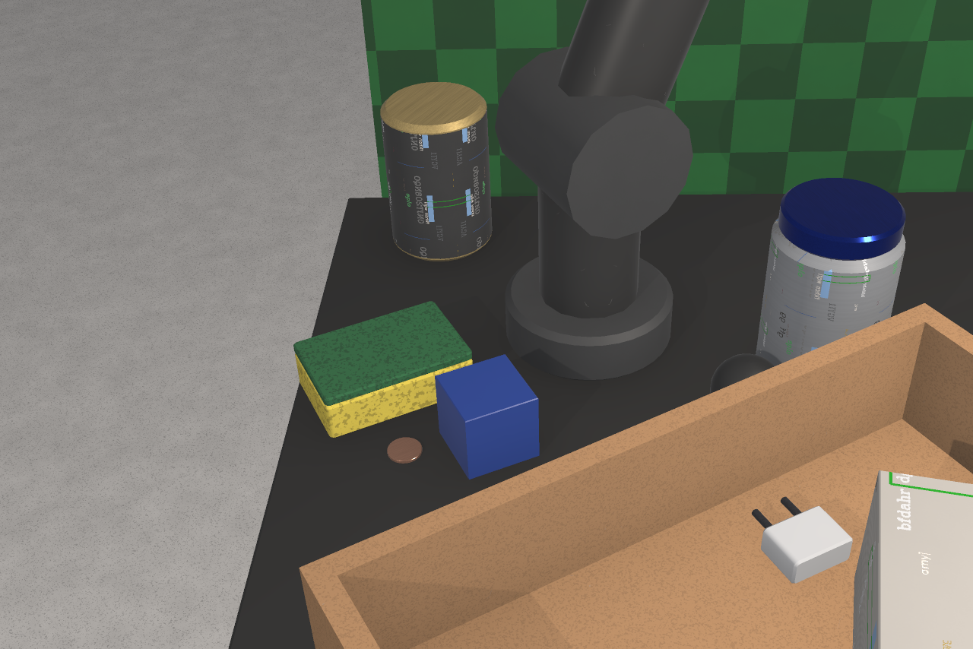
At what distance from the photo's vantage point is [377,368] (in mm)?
703

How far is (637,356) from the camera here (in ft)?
2.39

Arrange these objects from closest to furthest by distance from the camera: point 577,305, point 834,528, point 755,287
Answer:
point 834,528 < point 577,305 < point 755,287

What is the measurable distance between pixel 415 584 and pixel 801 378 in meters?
0.23

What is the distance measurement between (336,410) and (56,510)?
1375 millimetres

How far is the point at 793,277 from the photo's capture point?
0.66 metres

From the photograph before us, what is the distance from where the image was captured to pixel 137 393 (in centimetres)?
212.6

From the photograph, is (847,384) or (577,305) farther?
(577,305)

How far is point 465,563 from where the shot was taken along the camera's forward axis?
1.843 ft

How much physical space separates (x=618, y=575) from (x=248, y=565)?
128.1 centimetres

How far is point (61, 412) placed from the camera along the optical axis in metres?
2.09

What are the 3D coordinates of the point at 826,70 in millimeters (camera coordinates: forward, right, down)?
(1072, 311, -233)

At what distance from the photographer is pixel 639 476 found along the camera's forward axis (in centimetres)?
59.4

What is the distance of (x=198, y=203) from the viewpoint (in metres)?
2.65

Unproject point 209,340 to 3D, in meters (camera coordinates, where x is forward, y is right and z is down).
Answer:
(2.243, -0.530, 0.031)

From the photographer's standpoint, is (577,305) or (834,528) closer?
(834,528)

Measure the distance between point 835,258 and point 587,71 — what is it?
17.1 cm
